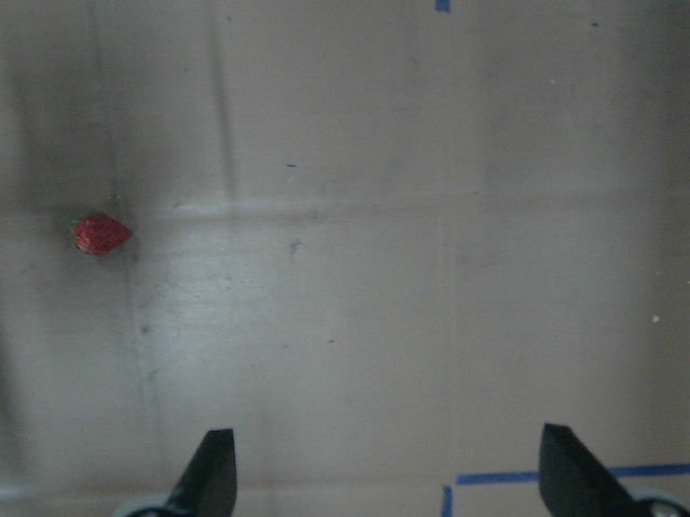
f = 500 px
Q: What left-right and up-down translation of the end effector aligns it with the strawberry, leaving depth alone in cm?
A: left 19.6 cm, up 5.5 cm
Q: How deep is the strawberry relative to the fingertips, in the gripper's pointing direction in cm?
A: about 21.1 cm
